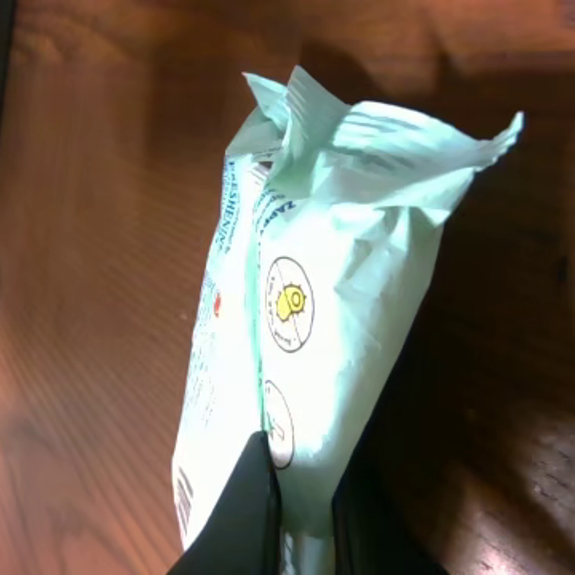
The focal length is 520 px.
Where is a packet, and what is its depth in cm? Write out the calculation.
Position in the image: (350, 174)
Endpoints: (284, 534), (381, 104)
Span in the image = √((381 − 284)² + (534 − 104)²) = 441 px
True span ≈ 6.7 cm
Distance = focal length × true span ÷ span in the image = 520 × 6.7 ÷ 441 = 7.9 cm
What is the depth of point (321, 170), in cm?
7.8
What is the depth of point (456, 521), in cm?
9.9
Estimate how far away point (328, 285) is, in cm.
6.5
